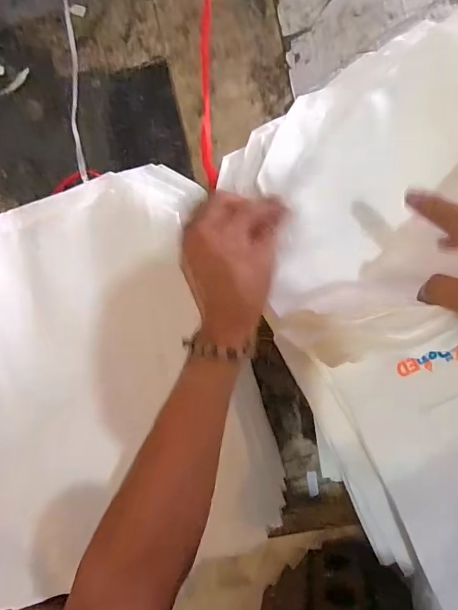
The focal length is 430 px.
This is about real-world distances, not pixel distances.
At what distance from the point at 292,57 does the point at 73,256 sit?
1.241ft

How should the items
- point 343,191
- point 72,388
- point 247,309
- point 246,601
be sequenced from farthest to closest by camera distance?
point 246,601
point 72,388
point 343,191
point 247,309

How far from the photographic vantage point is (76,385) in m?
0.567

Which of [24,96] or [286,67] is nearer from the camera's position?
[286,67]

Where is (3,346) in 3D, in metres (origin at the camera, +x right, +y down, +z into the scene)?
(-0.292, 0.058, 0.579)

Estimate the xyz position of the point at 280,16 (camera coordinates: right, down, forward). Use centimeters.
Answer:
(6.8, -36.1, 58.5)

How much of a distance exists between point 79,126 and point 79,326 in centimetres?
27.4

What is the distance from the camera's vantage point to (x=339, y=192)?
17.55 inches

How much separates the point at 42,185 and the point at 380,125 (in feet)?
1.491

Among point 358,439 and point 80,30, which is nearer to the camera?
point 358,439

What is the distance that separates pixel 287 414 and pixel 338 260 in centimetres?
23.2

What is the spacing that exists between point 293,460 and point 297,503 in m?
0.056

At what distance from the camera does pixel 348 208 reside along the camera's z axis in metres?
0.450

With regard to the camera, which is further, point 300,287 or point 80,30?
point 80,30

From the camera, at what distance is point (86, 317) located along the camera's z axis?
1.854ft

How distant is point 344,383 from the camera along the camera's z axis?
1.398ft

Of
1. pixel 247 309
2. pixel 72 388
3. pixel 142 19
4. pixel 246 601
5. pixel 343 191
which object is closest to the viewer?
pixel 247 309

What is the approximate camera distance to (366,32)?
0.566 m

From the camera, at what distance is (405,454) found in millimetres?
385

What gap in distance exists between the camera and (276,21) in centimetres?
58.8

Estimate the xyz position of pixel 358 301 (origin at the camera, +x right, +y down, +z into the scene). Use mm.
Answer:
(129, -1, 416)

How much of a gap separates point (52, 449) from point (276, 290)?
35.9 centimetres

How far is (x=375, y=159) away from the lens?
445 millimetres
